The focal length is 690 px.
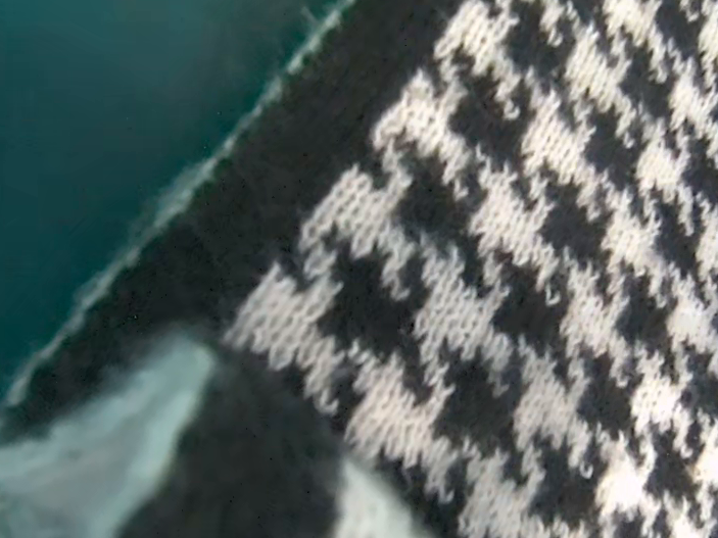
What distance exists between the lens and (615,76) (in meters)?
0.145

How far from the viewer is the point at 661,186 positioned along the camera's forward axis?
151 mm

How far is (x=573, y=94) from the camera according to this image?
138mm

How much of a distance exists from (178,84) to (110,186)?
18 millimetres

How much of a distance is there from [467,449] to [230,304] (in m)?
0.048

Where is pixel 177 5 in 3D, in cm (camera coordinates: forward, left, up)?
(11.1, 2.7, 3.9)

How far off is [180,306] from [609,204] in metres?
0.090

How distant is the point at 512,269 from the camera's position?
12.8 cm

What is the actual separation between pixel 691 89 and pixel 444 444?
0.343 ft

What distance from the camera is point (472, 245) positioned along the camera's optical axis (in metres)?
0.124

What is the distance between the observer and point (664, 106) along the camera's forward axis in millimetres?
153

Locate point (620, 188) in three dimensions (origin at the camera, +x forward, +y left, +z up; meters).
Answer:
(0.143, -0.058, 0.016)

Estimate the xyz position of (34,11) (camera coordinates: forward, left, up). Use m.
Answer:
(0.102, 0.044, 0.034)

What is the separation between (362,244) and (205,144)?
1.13 inches

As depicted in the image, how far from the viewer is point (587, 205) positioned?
5.45 inches

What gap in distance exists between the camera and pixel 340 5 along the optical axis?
0.123 m

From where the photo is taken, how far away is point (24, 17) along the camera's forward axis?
0.101 meters
